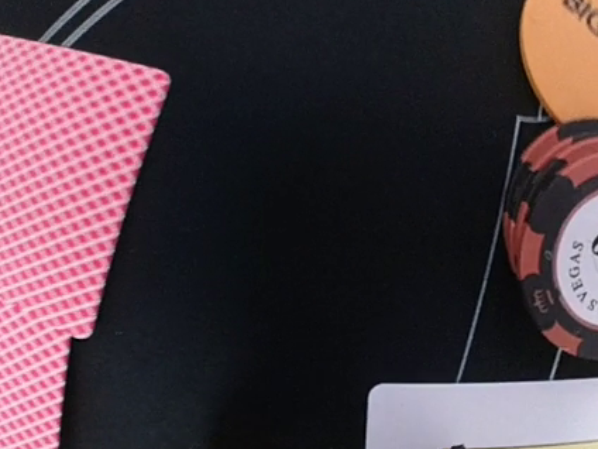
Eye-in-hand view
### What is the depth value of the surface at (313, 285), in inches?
around 4 in

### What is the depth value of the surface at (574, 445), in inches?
around 4 in

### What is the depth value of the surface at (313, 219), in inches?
around 4 in

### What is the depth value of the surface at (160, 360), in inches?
around 4 in

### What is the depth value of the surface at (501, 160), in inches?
around 4 in

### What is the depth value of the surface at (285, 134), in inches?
around 4 in

